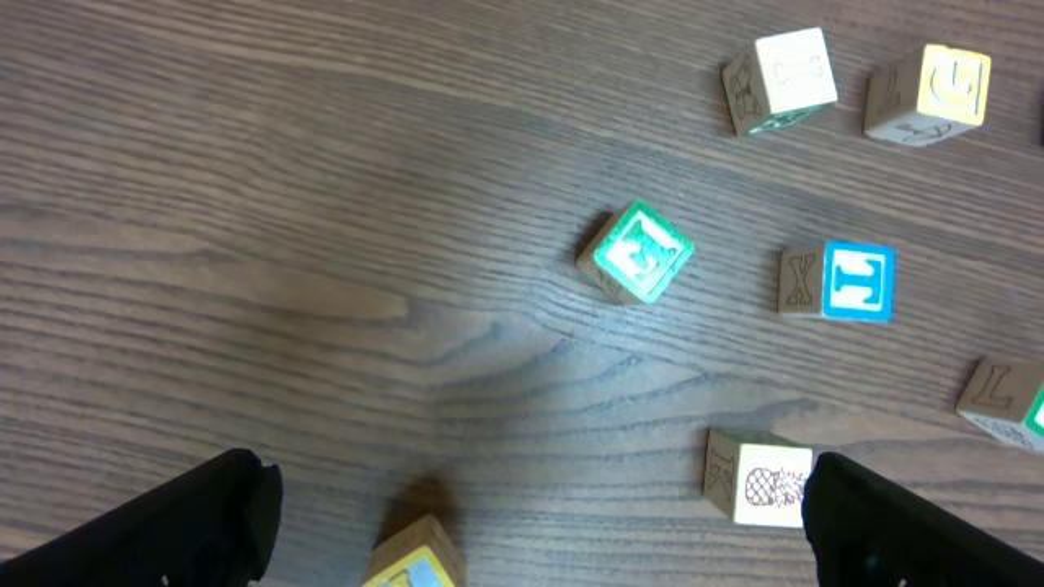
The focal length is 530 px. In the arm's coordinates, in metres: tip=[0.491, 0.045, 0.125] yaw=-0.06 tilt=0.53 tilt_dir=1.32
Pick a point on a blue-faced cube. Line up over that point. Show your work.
Blue-faced cube: at (836, 274)
Going straight down, the gripper lands at: (487, 393)
Gap right in the picture ≈ 0.136 m
Gap up in the picture ≈ 0.049 m
Picture right, in the arm's axes = (cos(yaw), sin(yaw)) = (cos(-0.06), sin(-0.06)) = (0.998, -0.060)
Picture up, in the arm's axes = (-sin(yaw), cos(yaw)) = (0.060, 0.998)
Move = gap right · picture right + gap up · picture up = 0.136 · (0.998, -0.060) + 0.049 · (0.060, 0.998) = (0.139, 0.041) m
New position = tip + move = (0.491, 0.045) + (0.139, 0.041) = (0.630, 0.086) m
Distance to move = √(0.139² + 0.041²) = 0.145 m
Lined up to begin with (within 0.02 m)? 0.145 ≥ 0.02, so no
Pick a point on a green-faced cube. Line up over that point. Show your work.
Green-faced cube: at (632, 260)
Going straight down, the gripper lands at: (487, 393)
Gap right in the picture ≈ 0.052 m
Gap up in the picture ≈ 0.054 m
Picture right, in the arm's axes = (cos(yaw), sin(yaw)) = (cos(-0.06), sin(-0.06)) = (0.998, -0.060)
Picture up, in the arm's axes = (-sin(yaw), cos(yaw)) = (0.060, 0.998)
Move = gap right · picture right + gap up · picture up = 0.052 · (0.998, -0.060) + 0.054 · (0.060, 0.998) = (0.055, 0.051) m
New position = tip + move = (0.491, 0.045) + (0.055, 0.051) = (0.546, 0.096) m
Distance to move = √(0.055² + 0.051²) = 0.075 m
Lined up to begin with (within 0.02 m)? 0.075 ≥ 0.02, so no
